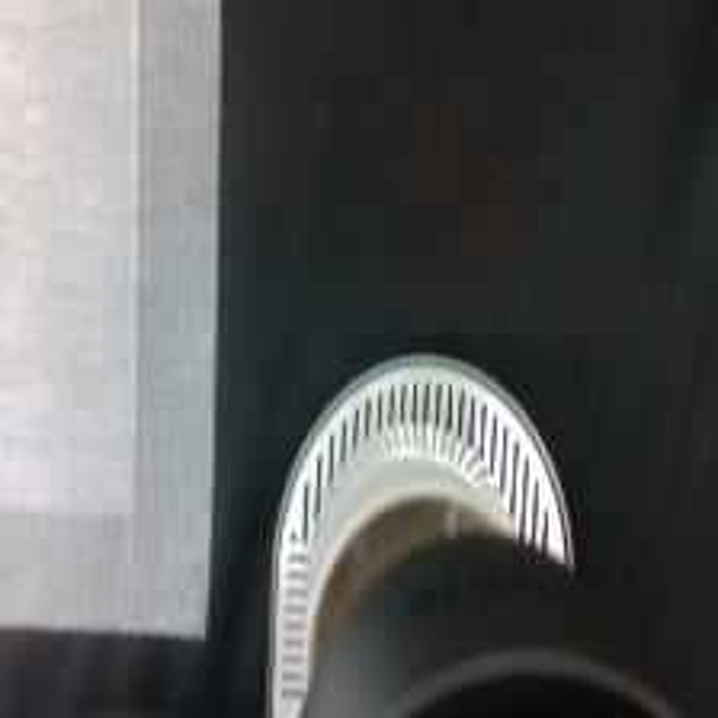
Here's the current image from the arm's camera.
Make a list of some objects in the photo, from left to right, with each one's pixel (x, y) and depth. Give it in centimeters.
white cloth: [107, 107], 40.4 cm
white slotted drain rack: [450, 399], 38.9 cm

